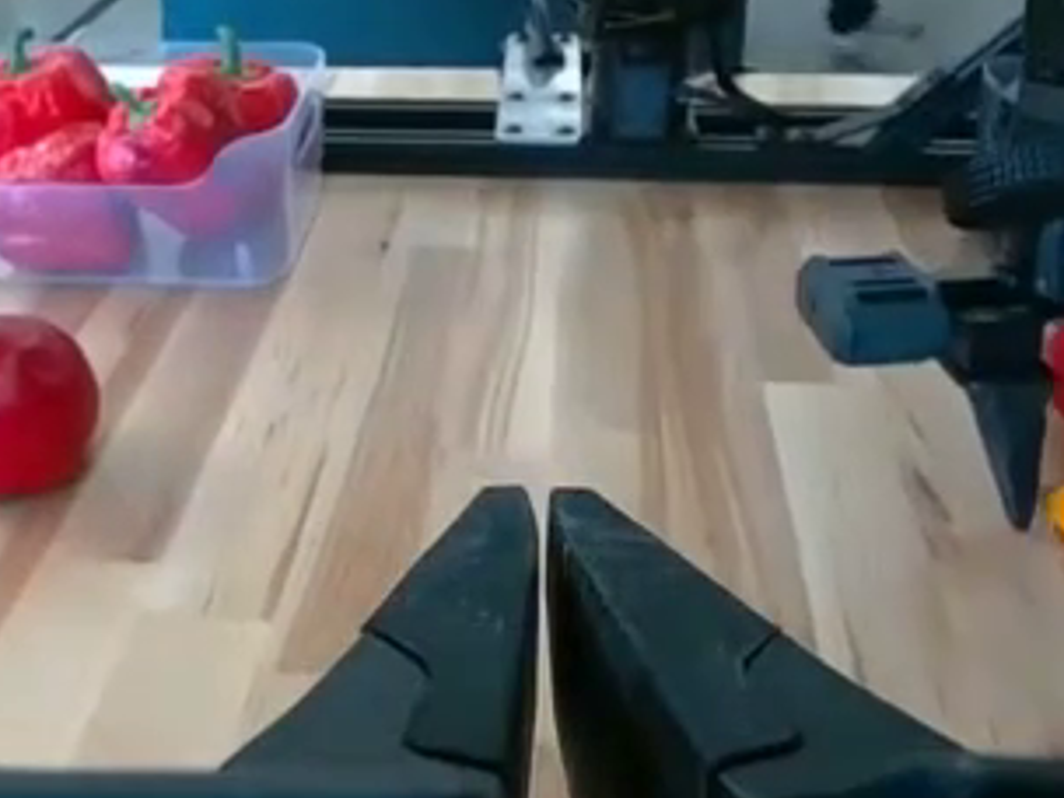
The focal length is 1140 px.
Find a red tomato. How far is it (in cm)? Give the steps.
Pixel: (5, 397)
Endpoints: (5, 316), (5, 495)
Apparent size = 495 - 316 = 179 px
Physical size ~ 6.6 cm
Distance = focal length * physical size / apparent size = 1140 * 6.6 / 179 = 42.0 cm
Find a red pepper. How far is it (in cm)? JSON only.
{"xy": [36, 92], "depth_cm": 57.5}
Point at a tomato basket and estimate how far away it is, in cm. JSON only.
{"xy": [208, 232], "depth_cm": 53.9}
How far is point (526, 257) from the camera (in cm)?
58.0
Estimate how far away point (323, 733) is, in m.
0.06
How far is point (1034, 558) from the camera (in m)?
0.39
